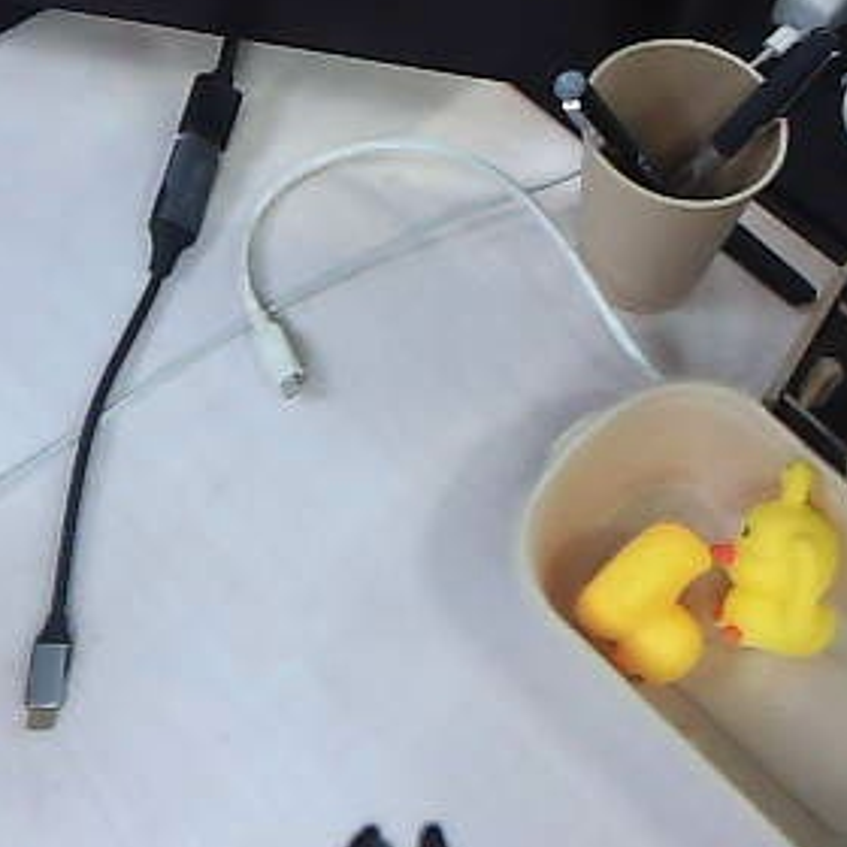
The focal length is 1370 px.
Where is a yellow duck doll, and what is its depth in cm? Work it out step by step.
Position in the image: (778, 564)
Edge pixels: (775, 500), (775, 651)
Apparent size = 651 - 500 = 151 px
Real size: about 5.1 cm
Depth = focal length * real size / apparent size = 1370 * 5.1 / 151 = 46.3 cm
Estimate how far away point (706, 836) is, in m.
0.458
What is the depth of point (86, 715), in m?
0.454
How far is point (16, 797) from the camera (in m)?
0.439
